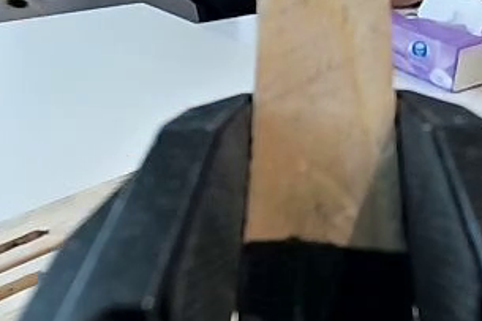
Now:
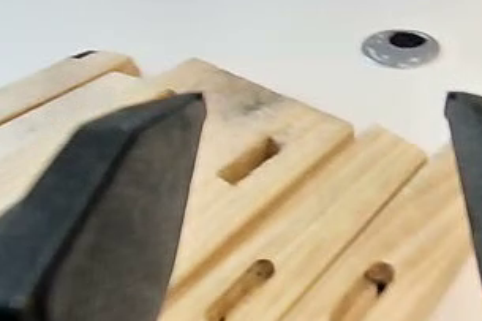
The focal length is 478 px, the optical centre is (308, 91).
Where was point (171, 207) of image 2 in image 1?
on the gripper
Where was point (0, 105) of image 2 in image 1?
[69, 217]
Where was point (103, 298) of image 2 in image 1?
on the gripper
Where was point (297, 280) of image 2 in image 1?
out of view
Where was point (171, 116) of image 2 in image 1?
on the gripper
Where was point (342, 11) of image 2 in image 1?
hidden
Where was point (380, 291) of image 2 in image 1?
out of view
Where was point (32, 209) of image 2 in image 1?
on the gripper
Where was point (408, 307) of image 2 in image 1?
out of view
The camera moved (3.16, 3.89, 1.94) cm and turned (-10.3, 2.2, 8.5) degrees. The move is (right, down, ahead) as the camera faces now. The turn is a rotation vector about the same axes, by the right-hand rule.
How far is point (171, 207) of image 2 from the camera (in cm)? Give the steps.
Match in image 1: it moves with the camera, so can't triangulate
Estimated depth ≈ 8.7 cm
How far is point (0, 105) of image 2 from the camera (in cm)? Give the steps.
Match in image 1: (69, 217)
Lens distortion: small
Corrected for the turn = (69, 217) rotated by (10.3, -2.2, -8.5) degrees = (70, 164)
Shift in x = 70 - 0 = 70 px
Pixels from centre = 70 - 308 = -238 px
Depth = (focal length · move right - pixels from centre · move ahead) / shift = (478 · 3.16 - (-238) · 1.94) / 70 = (1510.48 - (-461.72)) / 70 = 1972.2 / 70 = 28.2 cm
